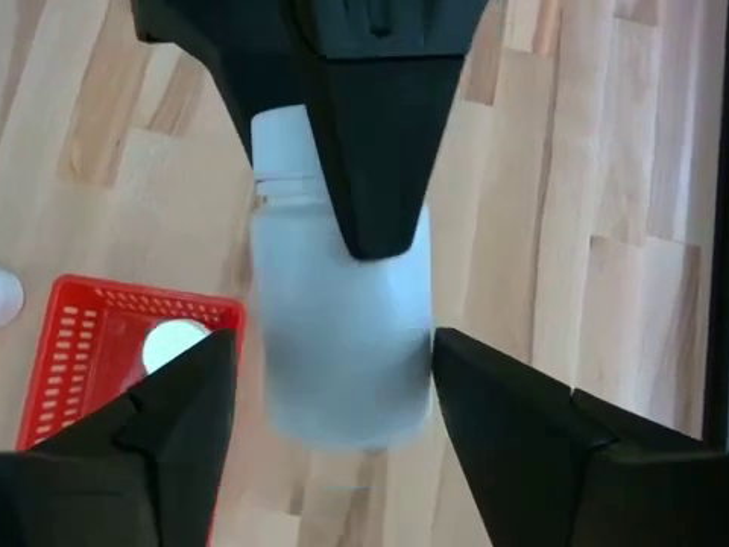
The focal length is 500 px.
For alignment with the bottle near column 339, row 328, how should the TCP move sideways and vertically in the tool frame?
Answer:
left: 0.2 centimeters, up: 0.7 centimeters
